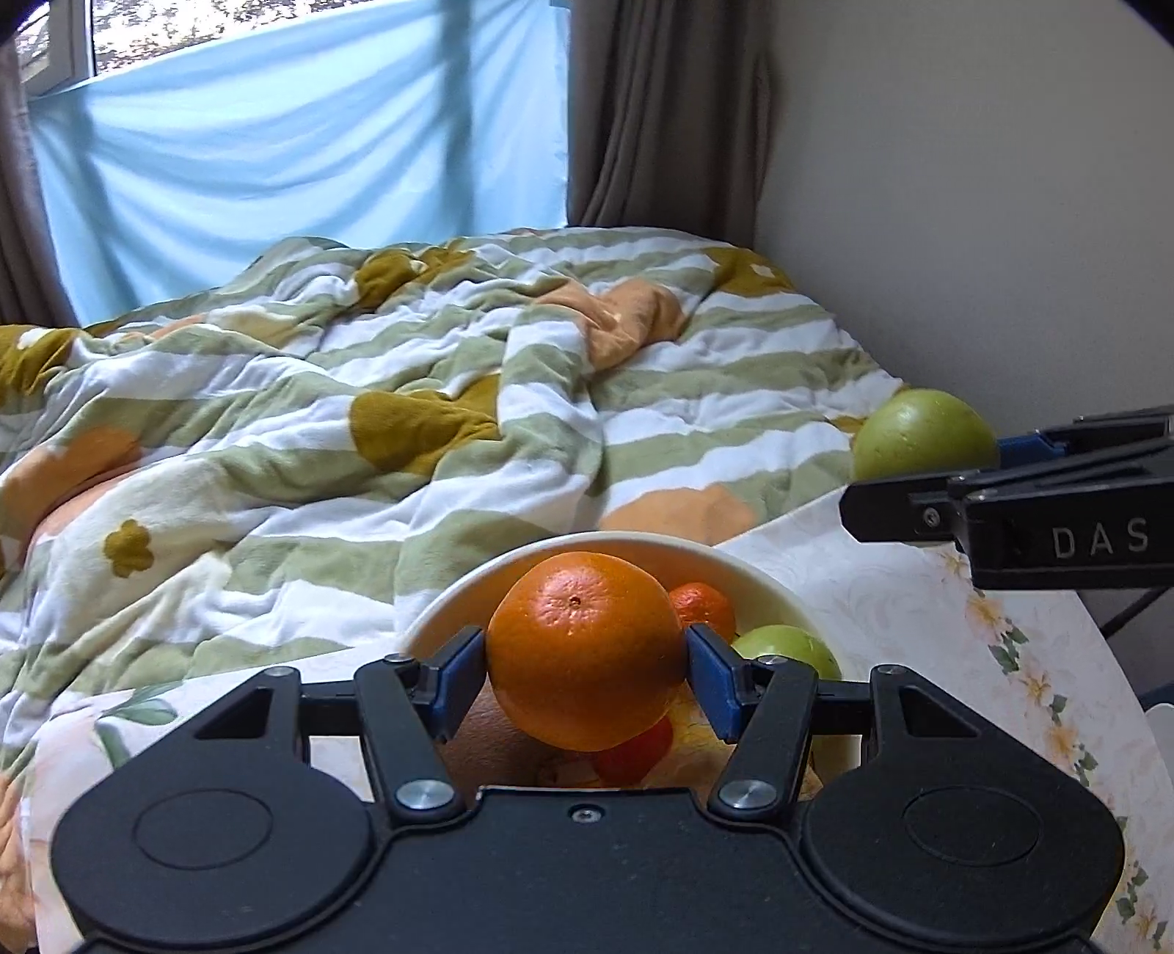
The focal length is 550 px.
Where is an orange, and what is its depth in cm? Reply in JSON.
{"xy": [585, 643], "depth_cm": 12.7}
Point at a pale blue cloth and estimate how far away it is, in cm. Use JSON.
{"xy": [376, 124], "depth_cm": 92.6}
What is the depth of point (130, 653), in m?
0.392
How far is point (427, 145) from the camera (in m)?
1.010
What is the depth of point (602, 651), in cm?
12.6
